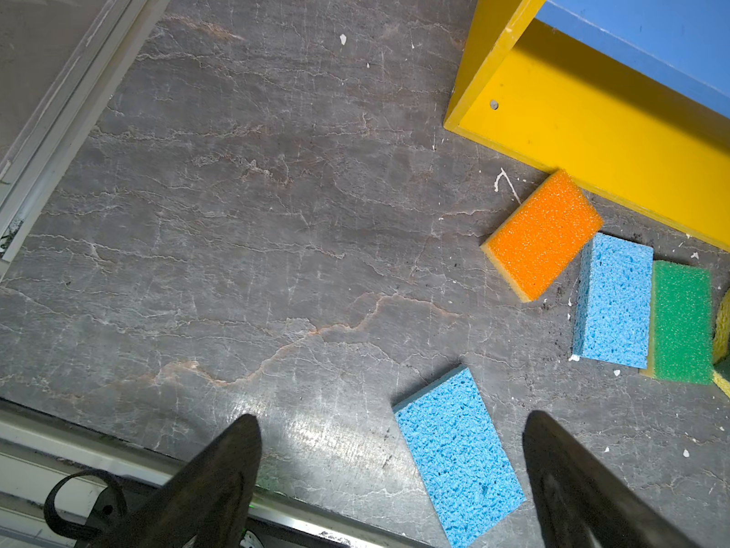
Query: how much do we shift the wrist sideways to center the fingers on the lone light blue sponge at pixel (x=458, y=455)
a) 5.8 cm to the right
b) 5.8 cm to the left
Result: a
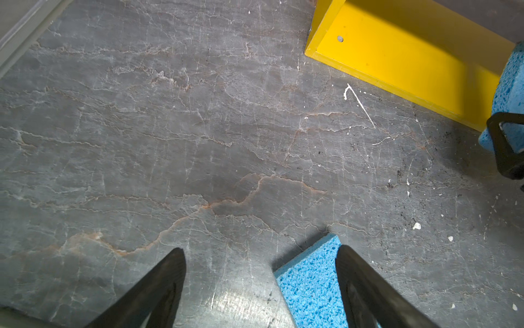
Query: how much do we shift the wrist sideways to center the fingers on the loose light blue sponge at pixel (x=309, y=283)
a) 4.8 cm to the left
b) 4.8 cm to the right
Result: b
